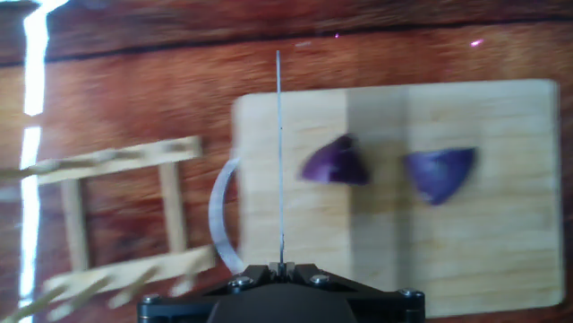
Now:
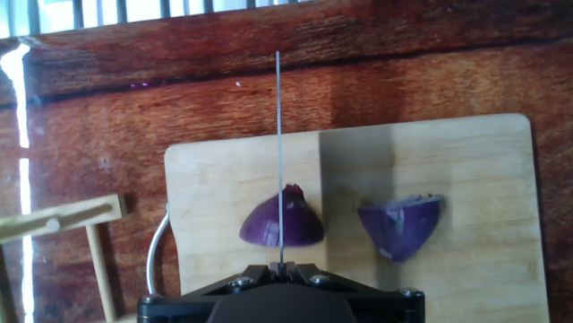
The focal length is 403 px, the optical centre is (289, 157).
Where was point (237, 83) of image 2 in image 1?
[302, 44]
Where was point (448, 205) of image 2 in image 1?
[480, 156]
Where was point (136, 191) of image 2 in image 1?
[209, 136]
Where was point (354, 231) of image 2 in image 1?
[398, 176]
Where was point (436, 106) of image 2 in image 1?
[473, 71]
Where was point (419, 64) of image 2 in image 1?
[461, 33]
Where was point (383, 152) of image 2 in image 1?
[427, 109]
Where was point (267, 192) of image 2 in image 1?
[322, 140]
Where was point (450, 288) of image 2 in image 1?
[478, 229]
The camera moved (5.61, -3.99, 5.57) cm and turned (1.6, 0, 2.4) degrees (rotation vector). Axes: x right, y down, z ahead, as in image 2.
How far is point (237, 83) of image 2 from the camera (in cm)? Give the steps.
Match in image 1: (302, 44)
Lens distortion: small
With the camera's turn undone = (302, 44) rotated by (-1.6, 0, -2.4) degrees = (297, 56)
Shift in x = 297 - 237 = 60 px
Pixels from centre = 297 - 289 = 8 px
Depth = (focal length × move right - pixels from centre × move ahead) / shift = (403 × 5.61 - 8 × 5.57) / 60 = (2260.83 - 44.56) / 60 = 2216.27 / 60 = 36.9 cm
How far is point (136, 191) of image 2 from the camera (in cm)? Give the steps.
Match in image 1: (209, 136)
Lens distortion: small
With the camera's turn undone = (209, 136) rotated by (-1.6, 0, -2.4) degrees = (209, 151)
Shift in x = 209 - 136 = 73 px
Pixels from centre = 209 - 289 = -80 px
Depth = (focal length × move right - pixels from centre × move ahead) / shift = (403 × 5.61 - (-80) × 5.57) / 73 = (2260.83 - (-445.6)) / 73 = 2706.43 / 73 = 37.1 cm
